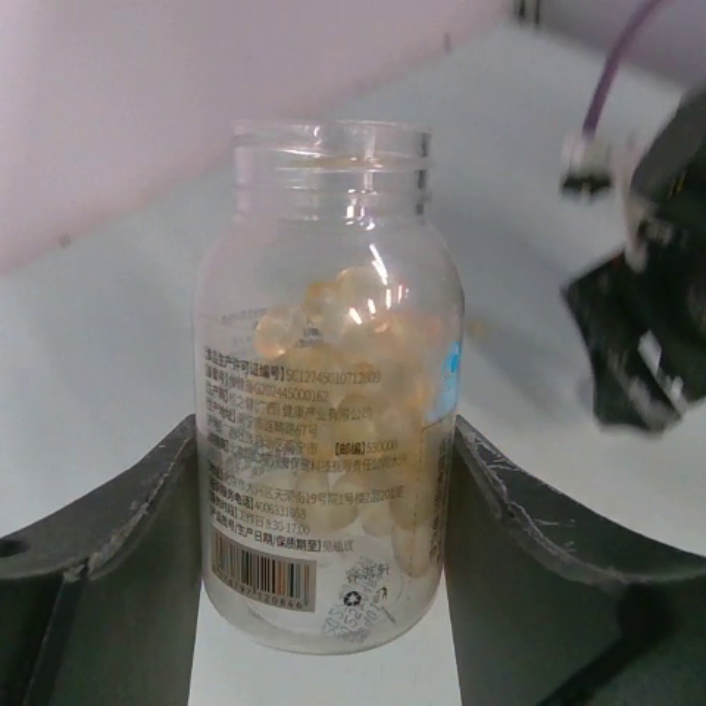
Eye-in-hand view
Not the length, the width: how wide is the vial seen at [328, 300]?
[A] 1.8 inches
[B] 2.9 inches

[A]

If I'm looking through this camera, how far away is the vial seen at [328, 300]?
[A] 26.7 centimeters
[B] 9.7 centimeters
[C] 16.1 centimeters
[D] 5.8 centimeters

[B]

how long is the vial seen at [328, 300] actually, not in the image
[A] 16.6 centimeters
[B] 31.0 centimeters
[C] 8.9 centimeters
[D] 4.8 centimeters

[C]

